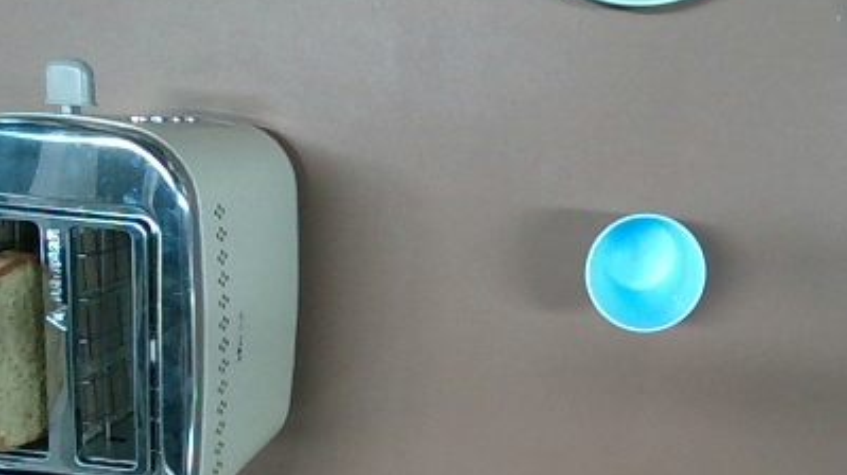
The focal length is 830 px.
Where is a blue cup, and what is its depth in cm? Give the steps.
Location: (648, 264)
Endpoints: (586, 273), (705, 273)
Size in pixels = 705 - 586 = 119 px
Actual size ~ 8.3 cm
Depth = focal length * actual size / size in pixels = 830 * 8.3 / 119 = 57.9 cm
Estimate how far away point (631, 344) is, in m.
0.626
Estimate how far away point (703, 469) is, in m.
0.642
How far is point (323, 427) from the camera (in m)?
0.652
